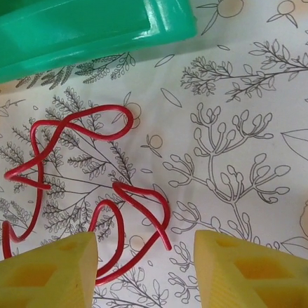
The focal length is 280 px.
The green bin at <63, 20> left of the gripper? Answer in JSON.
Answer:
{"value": true}
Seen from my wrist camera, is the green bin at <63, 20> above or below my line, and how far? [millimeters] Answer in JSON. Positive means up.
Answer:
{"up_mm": 69}
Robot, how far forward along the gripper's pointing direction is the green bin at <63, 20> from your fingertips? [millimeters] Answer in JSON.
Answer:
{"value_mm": 47}
